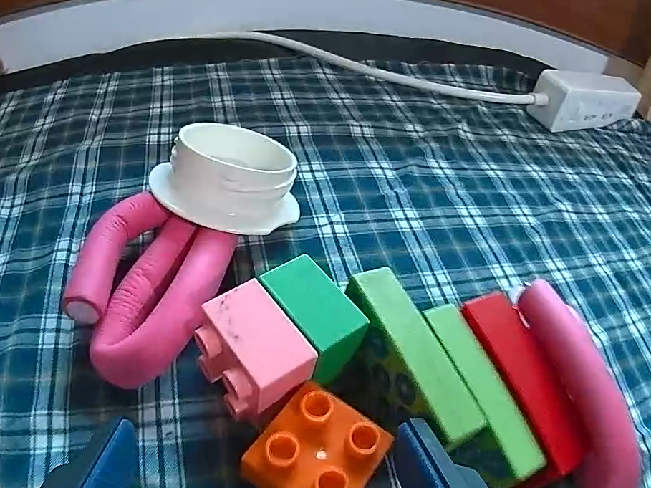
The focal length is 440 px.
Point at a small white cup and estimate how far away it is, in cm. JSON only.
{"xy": [226, 179], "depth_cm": 15.4}
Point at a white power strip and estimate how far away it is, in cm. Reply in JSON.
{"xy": [581, 101], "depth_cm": 25.3}
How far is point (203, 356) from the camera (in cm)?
13.3
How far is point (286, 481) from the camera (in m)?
0.108
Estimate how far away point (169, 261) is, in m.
0.154
